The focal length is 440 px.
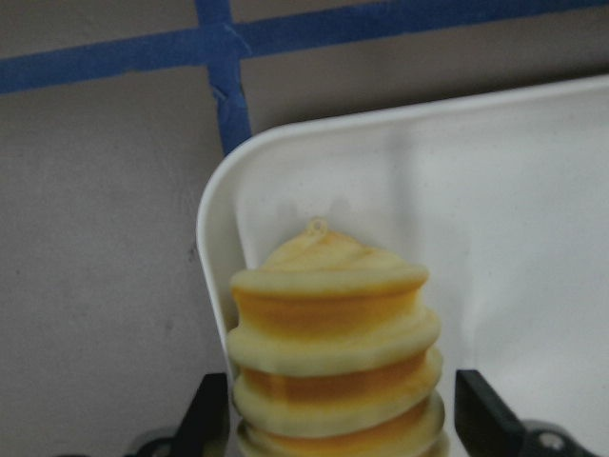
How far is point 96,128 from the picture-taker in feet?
0.462

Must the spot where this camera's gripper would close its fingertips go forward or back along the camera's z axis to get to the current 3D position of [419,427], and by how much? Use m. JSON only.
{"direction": "back", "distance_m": 0.035}

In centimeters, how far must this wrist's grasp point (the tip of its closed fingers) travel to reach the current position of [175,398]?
6.5

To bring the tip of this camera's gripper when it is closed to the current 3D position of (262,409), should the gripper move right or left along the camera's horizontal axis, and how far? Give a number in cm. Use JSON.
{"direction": "left", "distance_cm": 2.4}

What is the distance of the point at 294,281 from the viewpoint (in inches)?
4.54

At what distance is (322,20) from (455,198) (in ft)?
0.224

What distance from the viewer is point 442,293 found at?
152 millimetres

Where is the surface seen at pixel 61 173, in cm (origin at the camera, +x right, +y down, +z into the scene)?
(-8.1, -1.9, 14.6)

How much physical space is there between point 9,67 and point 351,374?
5.40 inches

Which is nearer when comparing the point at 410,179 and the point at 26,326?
the point at 410,179

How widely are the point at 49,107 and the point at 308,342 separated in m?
0.109

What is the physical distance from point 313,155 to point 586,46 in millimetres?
87

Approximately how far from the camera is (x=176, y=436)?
11.4 cm

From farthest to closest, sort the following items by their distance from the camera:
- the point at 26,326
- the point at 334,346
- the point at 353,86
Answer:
the point at 26,326 → the point at 353,86 → the point at 334,346

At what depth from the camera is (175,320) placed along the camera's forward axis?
162mm

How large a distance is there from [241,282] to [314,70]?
0.220 feet

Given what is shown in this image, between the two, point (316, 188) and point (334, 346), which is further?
point (316, 188)

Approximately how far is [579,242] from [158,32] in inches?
5.87

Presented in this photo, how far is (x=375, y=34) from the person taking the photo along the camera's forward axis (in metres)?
0.131

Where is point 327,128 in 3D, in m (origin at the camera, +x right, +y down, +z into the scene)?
(0.007, -0.031, 0.133)

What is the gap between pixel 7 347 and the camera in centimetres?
16.7

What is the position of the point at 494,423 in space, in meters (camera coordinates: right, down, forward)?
(0.054, 0.056, 0.127)

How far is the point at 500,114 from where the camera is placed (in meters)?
0.133

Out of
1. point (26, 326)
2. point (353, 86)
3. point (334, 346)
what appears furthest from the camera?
point (26, 326)

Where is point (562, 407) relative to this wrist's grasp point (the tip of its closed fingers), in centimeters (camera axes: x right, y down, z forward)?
(8.4, 0.8, 0.4)

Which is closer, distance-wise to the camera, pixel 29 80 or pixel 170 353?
pixel 29 80

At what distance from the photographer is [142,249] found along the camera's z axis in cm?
15.4
